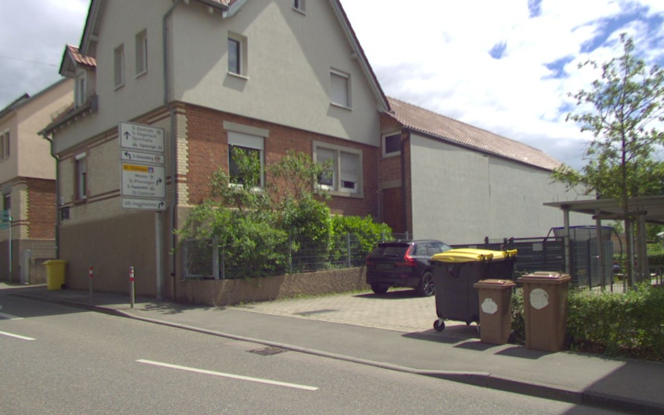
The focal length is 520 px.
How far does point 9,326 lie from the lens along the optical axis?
9969mm

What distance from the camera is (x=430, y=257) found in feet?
28.7

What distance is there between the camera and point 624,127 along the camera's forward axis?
8.80 meters

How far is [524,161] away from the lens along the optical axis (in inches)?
1075

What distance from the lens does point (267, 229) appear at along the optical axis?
13.3 m

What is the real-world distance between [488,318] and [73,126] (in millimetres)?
17002

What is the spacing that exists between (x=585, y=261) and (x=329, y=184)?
8.84m

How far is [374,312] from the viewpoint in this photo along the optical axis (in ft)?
36.1

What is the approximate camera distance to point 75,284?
18757mm

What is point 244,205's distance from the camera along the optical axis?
14685 mm

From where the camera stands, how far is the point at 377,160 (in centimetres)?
2061

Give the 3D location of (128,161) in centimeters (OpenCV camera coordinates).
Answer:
(-532, -116, 1365)

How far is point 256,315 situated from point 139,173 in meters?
5.57

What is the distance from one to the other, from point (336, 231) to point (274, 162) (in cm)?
293

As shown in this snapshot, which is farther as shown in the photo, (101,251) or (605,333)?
(101,251)

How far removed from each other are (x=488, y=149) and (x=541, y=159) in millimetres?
9439

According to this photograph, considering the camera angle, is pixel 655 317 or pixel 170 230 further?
pixel 170 230

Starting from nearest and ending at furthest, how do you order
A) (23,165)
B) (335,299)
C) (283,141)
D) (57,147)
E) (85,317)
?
(85,317), (335,299), (283,141), (57,147), (23,165)

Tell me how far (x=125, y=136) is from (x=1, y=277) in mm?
16039

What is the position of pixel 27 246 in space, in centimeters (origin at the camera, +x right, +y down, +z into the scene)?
(-1400, 176, 2376)

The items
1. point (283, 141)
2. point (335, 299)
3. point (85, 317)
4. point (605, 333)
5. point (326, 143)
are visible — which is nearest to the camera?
point (605, 333)

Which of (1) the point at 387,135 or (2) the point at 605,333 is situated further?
(1) the point at 387,135

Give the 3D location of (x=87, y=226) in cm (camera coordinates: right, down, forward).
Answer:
(-854, 68, 1813)
